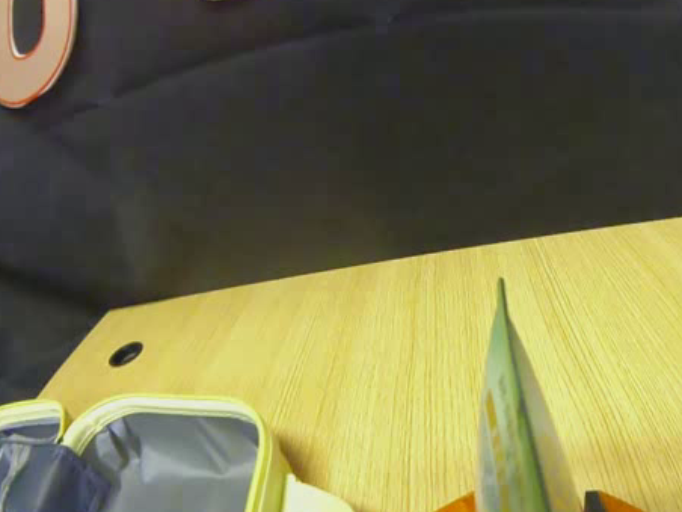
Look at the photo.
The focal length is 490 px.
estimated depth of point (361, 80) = 0.485 metres
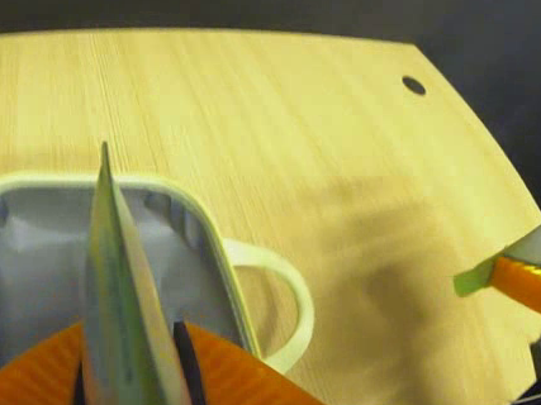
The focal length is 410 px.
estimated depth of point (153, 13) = 0.487 metres
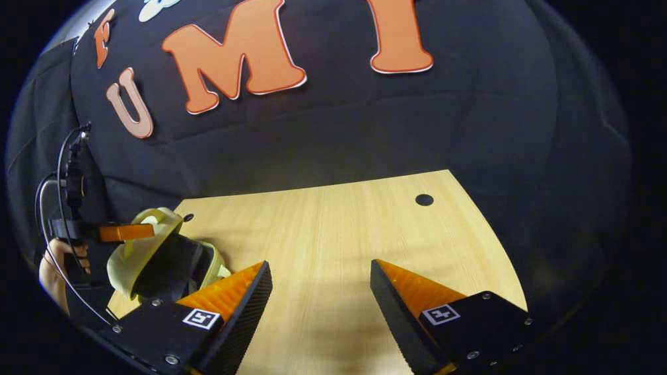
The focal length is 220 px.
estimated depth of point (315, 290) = 0.409 metres
